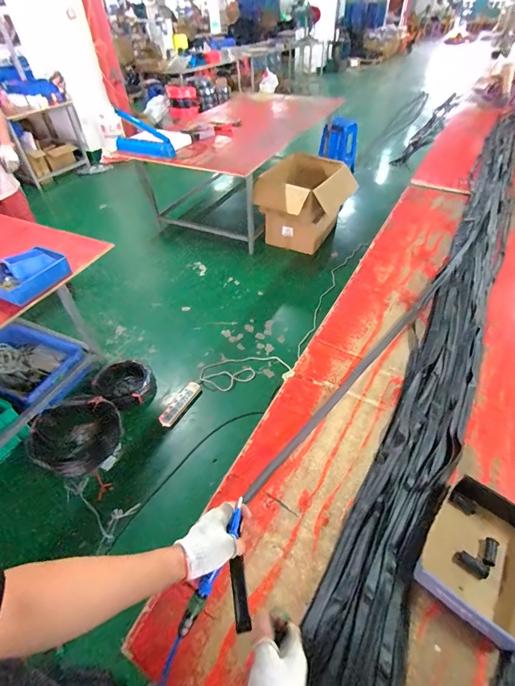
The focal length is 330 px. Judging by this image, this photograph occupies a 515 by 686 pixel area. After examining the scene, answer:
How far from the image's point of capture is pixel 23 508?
1487mm

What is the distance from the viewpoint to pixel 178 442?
1.72 m

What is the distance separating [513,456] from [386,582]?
1.612 feet

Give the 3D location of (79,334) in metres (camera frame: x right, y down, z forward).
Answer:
(-1.197, -0.055, 2.249)

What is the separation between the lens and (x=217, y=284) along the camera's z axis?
2.61 meters

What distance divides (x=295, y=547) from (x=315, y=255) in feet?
7.73

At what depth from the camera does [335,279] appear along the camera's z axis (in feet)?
8.35

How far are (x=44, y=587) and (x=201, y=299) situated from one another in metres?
2.26

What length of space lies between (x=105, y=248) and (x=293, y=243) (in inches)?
61.75

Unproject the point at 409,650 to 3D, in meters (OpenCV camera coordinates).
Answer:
(0.284, 0.575, 0.622)

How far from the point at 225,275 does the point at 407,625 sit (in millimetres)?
2321

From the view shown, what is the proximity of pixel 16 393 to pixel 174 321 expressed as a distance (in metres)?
1.08

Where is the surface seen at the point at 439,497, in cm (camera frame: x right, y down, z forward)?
(42.4, 36.0, 77.7)

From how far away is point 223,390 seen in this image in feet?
6.32

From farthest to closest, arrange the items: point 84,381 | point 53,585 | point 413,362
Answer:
point 84,381
point 413,362
point 53,585

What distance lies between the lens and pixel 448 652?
0.61 m

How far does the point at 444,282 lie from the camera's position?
131.6cm

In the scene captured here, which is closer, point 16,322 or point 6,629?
point 6,629

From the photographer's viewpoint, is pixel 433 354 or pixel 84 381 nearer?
pixel 433 354

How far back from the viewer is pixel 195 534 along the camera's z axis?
55.3 centimetres

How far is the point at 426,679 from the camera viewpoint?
589mm

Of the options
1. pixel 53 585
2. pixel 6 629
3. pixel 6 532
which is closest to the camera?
pixel 6 629

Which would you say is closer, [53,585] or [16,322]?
[53,585]
